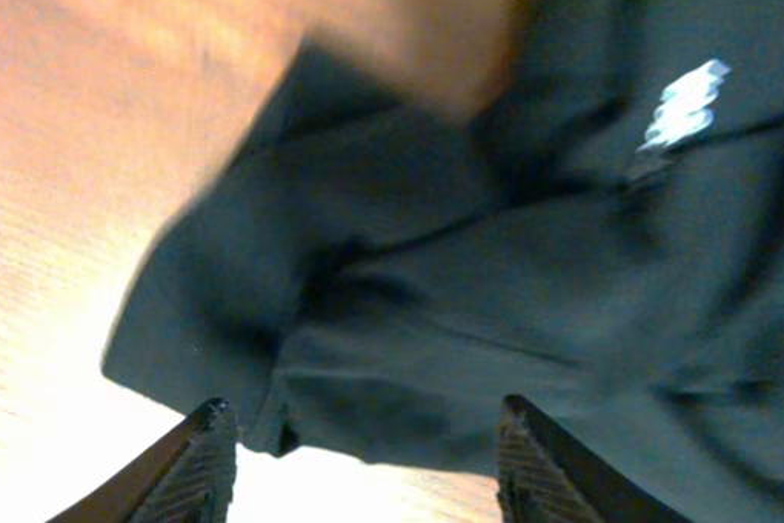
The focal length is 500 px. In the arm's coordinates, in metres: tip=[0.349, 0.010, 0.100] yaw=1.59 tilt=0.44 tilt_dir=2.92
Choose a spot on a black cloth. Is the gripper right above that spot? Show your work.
Black cloth: pixel (418, 266)
Where the gripper would land: (324, 323)
Error right in the image: about 0.039 m
Error up in the image: about 0.022 m
Image right, in the arm's axes = (cos(yaw), sin(yaw)) = (cos(1.59), sin(1.59)) = (-0.019, 1.000)
Image up, in the arm's axes = (-sin(yaw), cos(yaw)) = (-1.000, -0.019)
Move = error right * image right + error up * image up = 0.039 * (-0.019, 1.000) + 0.022 * (-1.000, -0.019) = (-0.023, 0.039) m
Target = tip + move = (0.349, 0.010) + (-0.023, 0.039) = (0.326, 0.049) m
Length of the move = sqrt((-0.023)^2 + 0.039^2) = 0.045 m
Lined up (within 0.02 m)? 0.045 >= 0.02, so no
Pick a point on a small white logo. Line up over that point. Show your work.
Small white logo: pixel (684, 116)
Where the gripper would land: (324, 323)
Error right in the image: about 0.150 m
Error up in the image: about 0.086 m
Image right, in the arm's axes = (cos(yaw), sin(yaw)) = (cos(1.59), sin(1.59)) = (-0.019, 1.000)
Image up, in the arm's axes = (-sin(yaw), cos(yaw)) = (-1.000, -0.019)
Move = error right * image right + error up * image up = 0.150 * (-0.019, 1.000) + 0.086 * (-1.000, -0.019) = (-0.089, 0.148) m
Target = tip + move = (0.349, 0.010) + (-0.089, 0.148) = (0.260, 0.158) m
Length of the move = sqrt((-0.089)^2 + 0.148^2) = 0.173 m
Lined up before the move (within 0.02 m)? 0.173 >= 0.02, so no
